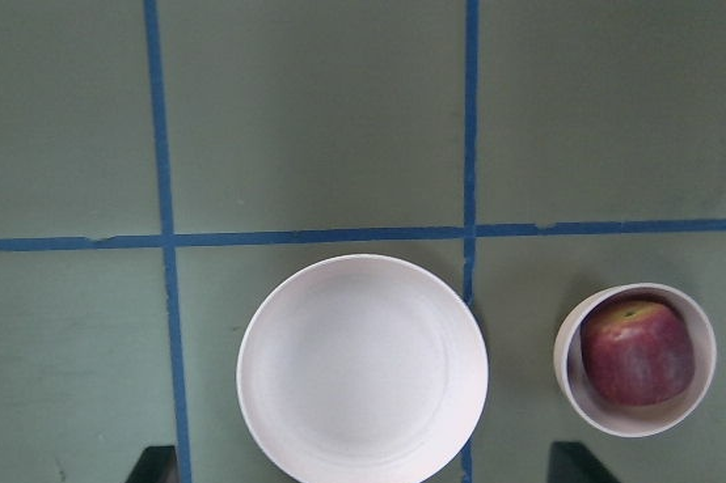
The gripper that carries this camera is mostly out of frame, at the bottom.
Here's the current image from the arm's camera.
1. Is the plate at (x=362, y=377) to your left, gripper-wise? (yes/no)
no
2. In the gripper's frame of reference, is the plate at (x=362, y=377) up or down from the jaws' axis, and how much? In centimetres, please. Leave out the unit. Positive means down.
8.6
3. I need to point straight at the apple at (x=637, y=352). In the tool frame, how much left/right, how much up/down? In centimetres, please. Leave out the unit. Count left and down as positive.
[-21.7, 5.1]
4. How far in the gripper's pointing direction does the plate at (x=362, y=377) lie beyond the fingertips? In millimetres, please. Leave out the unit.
336
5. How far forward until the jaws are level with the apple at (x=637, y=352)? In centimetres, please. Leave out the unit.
29.1
